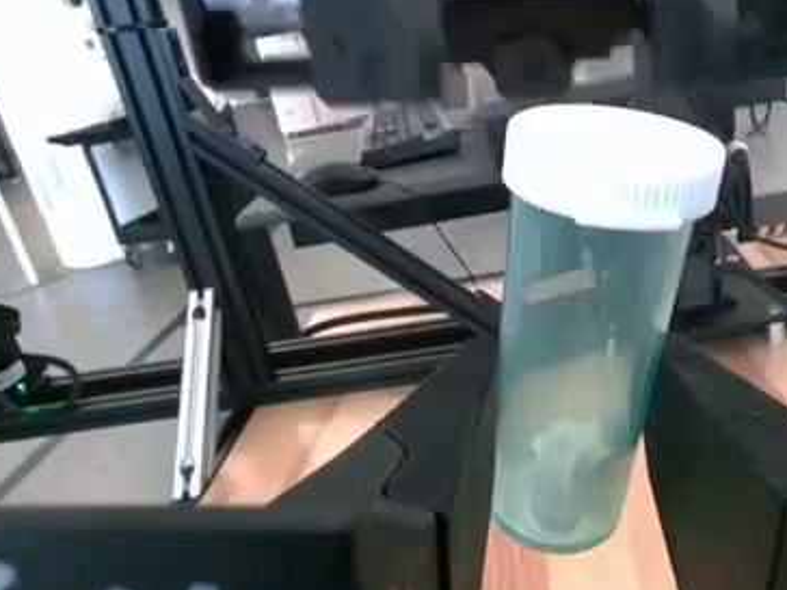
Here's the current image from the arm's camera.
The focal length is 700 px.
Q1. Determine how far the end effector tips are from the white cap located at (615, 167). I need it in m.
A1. 0.040

